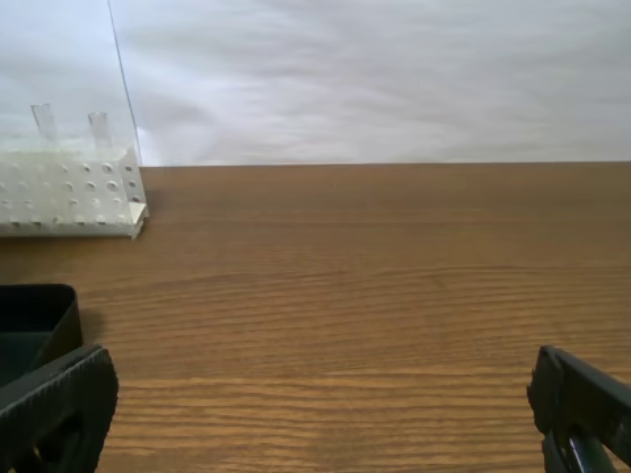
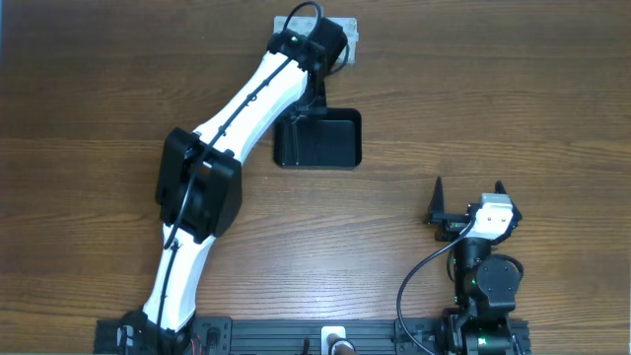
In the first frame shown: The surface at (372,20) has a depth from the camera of 529 millimetres.
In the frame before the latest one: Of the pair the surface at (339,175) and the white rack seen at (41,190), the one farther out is the surface at (339,175).
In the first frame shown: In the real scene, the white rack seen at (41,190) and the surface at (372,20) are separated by 420 millimetres, point to point.
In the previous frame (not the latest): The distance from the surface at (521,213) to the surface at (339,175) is 238 millimetres.
